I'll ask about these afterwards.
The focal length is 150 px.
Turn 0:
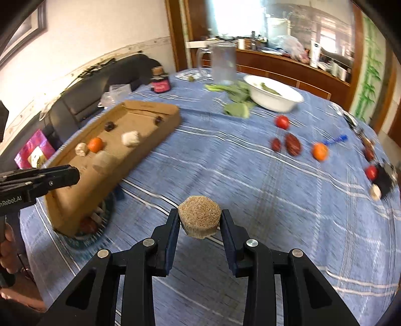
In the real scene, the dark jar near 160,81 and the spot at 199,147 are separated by thirty-two centimetres, point to point.
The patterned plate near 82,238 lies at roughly sixteen centimetres from the camera.
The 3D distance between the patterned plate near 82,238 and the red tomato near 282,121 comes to forty centimetres.
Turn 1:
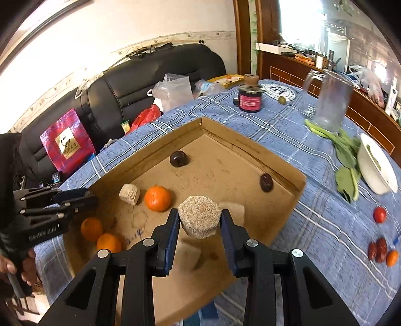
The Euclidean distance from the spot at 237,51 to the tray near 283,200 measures one hundred forty-one centimetres.
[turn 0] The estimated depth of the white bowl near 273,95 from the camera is twenty-seven centimetres.
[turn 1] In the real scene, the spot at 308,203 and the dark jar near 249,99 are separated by twenty-five centimetres, point to point.
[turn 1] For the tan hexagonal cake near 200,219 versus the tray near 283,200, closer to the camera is the tan hexagonal cake.
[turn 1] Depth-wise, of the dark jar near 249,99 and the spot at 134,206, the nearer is the spot at 134,206.
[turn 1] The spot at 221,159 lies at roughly twenty-four centimetres from the camera.
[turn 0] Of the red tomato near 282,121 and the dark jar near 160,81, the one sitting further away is the dark jar.
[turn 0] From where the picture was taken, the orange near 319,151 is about twenty centimetres away.
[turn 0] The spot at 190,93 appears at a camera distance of forty-one centimetres.
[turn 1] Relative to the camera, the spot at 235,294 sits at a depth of twelve centimetres.
